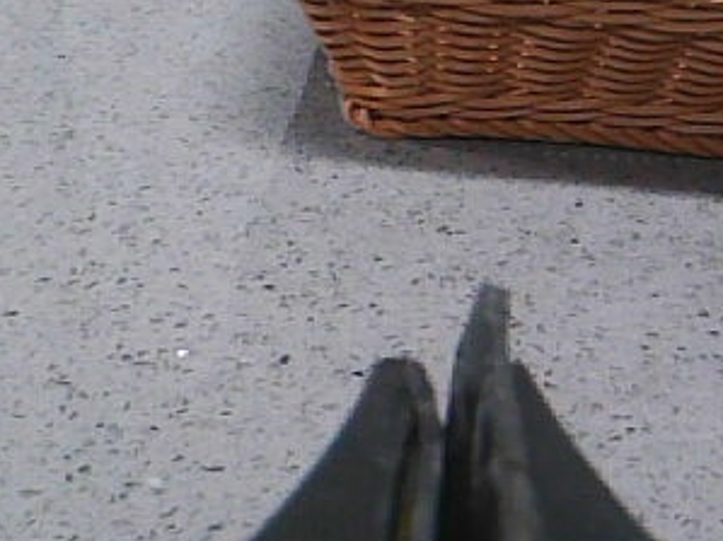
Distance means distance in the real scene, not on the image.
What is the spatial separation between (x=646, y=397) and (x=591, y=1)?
0.101 metres

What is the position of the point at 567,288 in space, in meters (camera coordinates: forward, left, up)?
(0.278, -0.048, -0.004)

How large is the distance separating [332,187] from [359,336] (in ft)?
0.223

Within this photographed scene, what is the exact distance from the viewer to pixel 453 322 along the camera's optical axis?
0.868ft

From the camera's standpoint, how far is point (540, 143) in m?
0.343

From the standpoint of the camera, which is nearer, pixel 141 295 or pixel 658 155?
pixel 141 295

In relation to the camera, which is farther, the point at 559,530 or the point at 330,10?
the point at 330,10

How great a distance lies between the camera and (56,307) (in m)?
0.265

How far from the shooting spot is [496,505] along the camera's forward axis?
8.3 cm

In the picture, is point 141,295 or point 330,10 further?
point 330,10

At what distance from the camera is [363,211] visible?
306 mm

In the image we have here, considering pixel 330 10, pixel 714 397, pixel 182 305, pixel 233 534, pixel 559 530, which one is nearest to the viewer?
pixel 559 530

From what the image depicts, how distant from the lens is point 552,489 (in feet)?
0.272

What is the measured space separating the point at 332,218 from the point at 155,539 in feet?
0.374

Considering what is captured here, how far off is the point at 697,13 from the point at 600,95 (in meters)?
0.043

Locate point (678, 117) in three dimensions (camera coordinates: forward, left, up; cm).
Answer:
(32.3, -8.8, 4.3)

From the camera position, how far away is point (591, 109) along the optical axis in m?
0.324

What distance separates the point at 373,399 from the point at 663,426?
5.80 inches

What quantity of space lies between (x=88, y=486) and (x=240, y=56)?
0.204m

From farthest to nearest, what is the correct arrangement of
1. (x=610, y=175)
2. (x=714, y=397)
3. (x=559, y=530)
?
1. (x=610, y=175)
2. (x=714, y=397)
3. (x=559, y=530)

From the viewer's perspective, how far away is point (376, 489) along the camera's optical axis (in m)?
0.084

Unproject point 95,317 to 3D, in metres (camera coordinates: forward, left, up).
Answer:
(0.262, 0.057, -0.010)

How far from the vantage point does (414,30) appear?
0.303 meters
